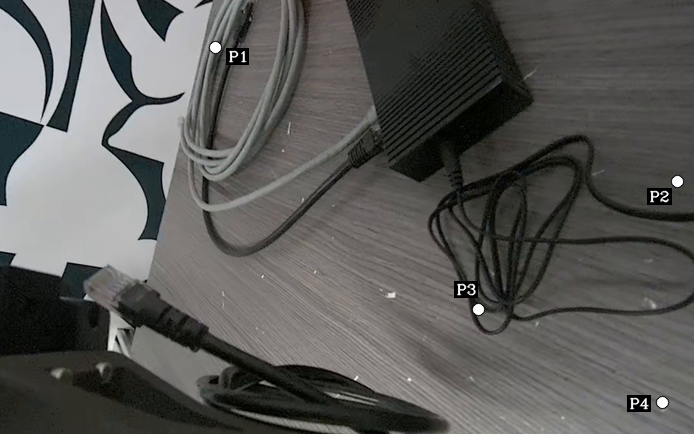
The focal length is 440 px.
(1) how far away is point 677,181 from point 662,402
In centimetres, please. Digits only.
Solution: 7.6
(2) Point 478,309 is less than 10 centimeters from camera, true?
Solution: No
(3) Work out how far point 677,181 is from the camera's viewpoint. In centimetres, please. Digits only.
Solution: 19.2
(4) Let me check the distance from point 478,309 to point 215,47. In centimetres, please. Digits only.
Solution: 40.5
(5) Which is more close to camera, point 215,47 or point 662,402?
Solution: point 662,402
